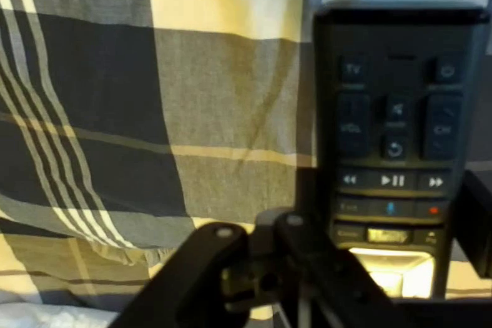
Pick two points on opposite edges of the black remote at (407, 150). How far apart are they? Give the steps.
True size ≈ 4.6 cm
Endpoints: (318, 150), (465, 151)
Size in pixels = √((465 − 318)² + (151 − 150)²) = 147 px
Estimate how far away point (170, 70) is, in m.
0.238
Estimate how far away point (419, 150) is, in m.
0.142
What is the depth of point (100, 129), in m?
0.275
